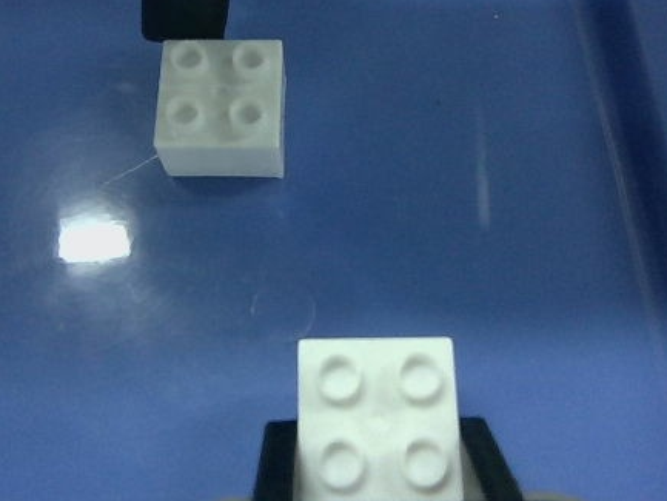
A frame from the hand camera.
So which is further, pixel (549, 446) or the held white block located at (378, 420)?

Pixel (549, 446) is further away.

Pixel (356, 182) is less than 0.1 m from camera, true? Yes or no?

no

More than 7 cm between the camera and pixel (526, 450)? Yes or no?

yes

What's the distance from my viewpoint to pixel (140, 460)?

Approximately 0.174 m.

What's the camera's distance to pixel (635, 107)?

Pixel (635, 107) sits about 0.206 m away.

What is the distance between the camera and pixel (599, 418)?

Pixel (599, 418) sits about 0.179 m away.

